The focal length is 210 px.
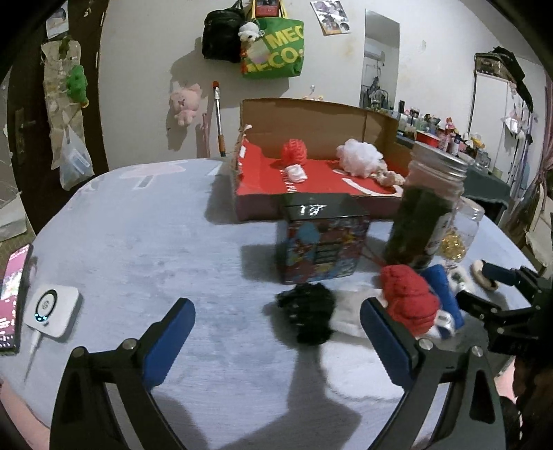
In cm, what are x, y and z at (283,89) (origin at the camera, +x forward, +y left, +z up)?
(102.7, -3.9, 89.4)

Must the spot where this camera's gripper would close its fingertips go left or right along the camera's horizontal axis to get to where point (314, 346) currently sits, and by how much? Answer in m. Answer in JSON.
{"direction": "right", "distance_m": 0.026}

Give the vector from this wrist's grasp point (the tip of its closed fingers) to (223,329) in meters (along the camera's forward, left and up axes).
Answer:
(0.010, 0.038, -0.029)

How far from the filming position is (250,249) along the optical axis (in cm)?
20.9

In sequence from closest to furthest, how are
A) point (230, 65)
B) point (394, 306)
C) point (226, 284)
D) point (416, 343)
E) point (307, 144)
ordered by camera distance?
point (416, 343) → point (394, 306) → point (226, 284) → point (307, 144) → point (230, 65)

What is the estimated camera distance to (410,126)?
3.326 feet

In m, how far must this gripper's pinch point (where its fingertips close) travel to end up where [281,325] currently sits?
0.031

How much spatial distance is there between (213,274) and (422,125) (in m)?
1.649

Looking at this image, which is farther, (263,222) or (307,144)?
(307,144)

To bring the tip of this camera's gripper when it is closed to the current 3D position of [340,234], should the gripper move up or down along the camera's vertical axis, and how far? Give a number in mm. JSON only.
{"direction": "up", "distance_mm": 39}

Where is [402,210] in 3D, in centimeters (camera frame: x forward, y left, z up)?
(17.4, -11.9, 2.8)

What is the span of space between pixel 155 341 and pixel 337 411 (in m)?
0.110

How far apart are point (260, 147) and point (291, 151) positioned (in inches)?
3.89

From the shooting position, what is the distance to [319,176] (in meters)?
0.368

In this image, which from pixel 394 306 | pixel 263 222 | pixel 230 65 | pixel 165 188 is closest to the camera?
pixel 394 306

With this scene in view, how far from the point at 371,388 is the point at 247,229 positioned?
0.194 m

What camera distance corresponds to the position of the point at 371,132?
42.3 centimetres

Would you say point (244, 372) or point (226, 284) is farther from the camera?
point (226, 284)

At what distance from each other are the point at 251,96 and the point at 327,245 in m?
1.230

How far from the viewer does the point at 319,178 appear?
36.2 centimetres

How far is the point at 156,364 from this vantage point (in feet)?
0.203

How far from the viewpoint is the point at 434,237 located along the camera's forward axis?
0.509ft

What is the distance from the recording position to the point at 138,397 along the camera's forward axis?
0.127 ft

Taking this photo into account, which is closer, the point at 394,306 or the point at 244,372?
the point at 244,372

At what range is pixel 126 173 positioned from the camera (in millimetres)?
371

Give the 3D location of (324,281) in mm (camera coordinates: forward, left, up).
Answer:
(182, -41, -36)

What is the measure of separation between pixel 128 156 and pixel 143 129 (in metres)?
0.228
